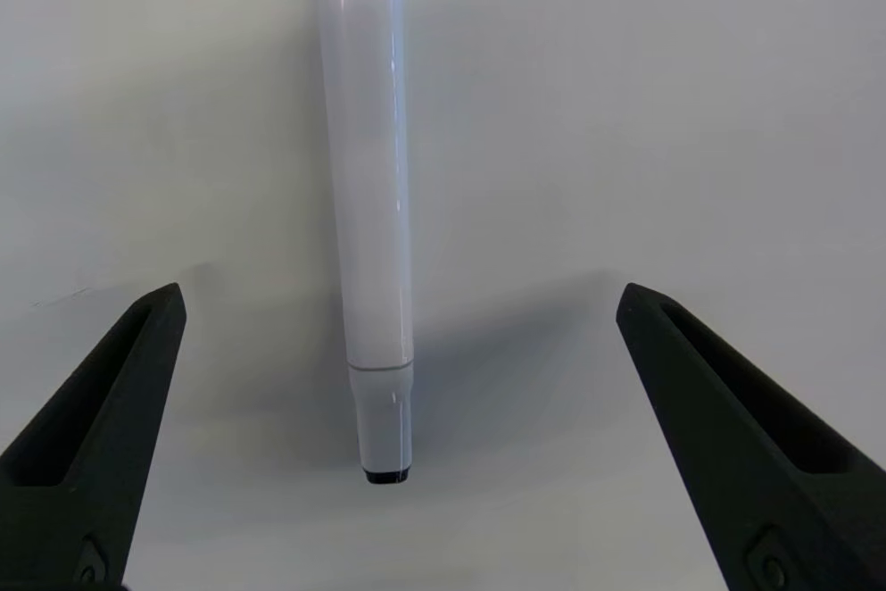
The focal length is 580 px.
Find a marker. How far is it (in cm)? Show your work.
Location: (371, 223)
Endpoints: (337, 242), (409, 239)
Apparent size = √((409 − 337)² + (242 − 239)²) = 72 px
Physical size ≈ 1.6 cm
Depth = focal length × physical size ÷ apparent size = 580 × 1.6 ÷ 72 = 12.9 cm
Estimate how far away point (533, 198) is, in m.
0.136
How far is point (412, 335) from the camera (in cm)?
15.1
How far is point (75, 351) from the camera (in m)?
0.153
